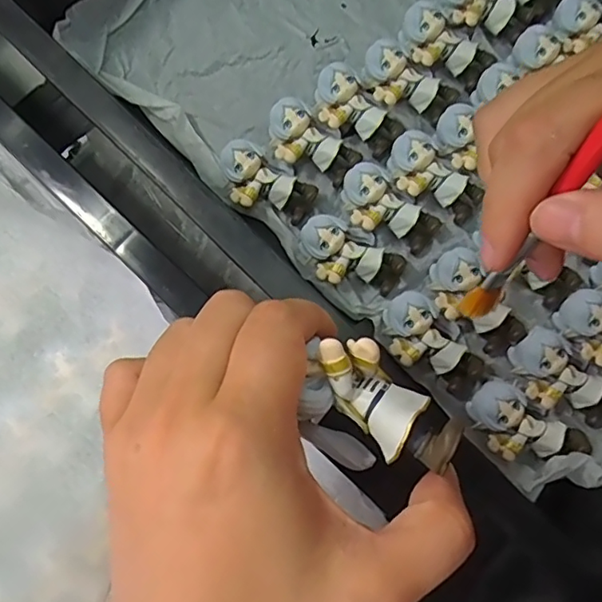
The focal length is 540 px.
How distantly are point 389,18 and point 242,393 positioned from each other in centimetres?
32.3

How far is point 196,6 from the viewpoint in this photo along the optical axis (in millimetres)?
367

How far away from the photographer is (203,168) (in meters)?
0.352

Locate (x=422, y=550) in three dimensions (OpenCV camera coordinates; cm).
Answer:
(3.2, 6.6, 14.4)

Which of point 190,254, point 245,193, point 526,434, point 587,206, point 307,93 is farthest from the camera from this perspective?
point 307,93

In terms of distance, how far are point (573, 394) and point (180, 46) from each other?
0.331 meters

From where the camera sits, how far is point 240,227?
0.258 m

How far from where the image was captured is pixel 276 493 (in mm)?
137

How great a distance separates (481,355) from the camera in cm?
32.6

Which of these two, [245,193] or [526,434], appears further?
[245,193]

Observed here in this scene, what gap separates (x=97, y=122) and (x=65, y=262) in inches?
3.26

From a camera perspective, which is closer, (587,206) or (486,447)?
(587,206)

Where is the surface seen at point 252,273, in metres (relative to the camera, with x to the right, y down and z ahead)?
(-0.022, -0.013, 0.254)

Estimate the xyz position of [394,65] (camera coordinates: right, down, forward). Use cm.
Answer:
(5.8, -14.7, 34.0)

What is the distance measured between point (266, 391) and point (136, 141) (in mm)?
177

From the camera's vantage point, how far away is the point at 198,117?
0.363 metres

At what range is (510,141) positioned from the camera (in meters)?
0.140

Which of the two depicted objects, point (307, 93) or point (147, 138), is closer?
point (147, 138)

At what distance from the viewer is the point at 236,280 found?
253mm

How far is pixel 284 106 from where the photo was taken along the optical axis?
333 millimetres

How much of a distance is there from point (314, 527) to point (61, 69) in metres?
0.254

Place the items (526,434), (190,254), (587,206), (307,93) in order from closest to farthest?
(587,206) → (190,254) → (526,434) → (307,93)

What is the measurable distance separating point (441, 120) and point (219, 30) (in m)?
0.160
